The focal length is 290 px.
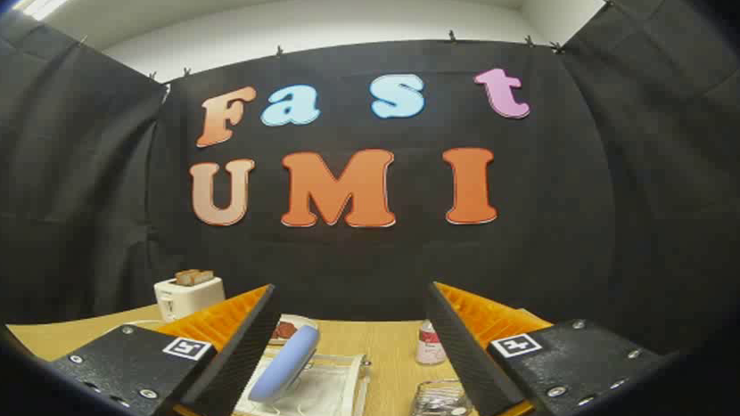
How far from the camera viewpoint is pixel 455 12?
3.784ft

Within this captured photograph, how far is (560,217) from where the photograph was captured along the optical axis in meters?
0.772

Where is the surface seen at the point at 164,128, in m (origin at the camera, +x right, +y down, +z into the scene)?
(-0.832, -0.359, 0.932)

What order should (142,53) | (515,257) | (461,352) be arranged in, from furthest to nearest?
(142,53) > (515,257) > (461,352)

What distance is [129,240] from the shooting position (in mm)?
826

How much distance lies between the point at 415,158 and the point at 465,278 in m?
0.425

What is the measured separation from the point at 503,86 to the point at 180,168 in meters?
1.199

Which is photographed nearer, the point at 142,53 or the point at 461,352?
the point at 461,352

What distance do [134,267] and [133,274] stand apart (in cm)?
3.4

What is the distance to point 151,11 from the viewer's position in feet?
3.234

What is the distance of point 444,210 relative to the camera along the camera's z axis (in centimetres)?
80.9

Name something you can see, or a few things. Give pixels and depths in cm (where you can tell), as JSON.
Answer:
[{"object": "pale blue plate", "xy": [288, 363]}, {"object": "white toaster", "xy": [188, 294], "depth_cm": 57.0}, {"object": "small shiny wire basket", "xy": [437, 403]}, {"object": "small can", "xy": [429, 344], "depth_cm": 47.0}, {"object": "wooden table", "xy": [390, 363], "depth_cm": 54.2}, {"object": "clear dish rack", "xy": [319, 395]}]

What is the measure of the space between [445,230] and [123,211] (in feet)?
3.708

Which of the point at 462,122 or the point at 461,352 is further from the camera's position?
the point at 462,122

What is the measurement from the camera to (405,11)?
3.765 ft

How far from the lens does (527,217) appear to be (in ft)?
2.573

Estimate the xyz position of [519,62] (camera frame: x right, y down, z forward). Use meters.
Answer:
(0.552, -0.578, 0.823)

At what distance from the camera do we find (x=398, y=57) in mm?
867
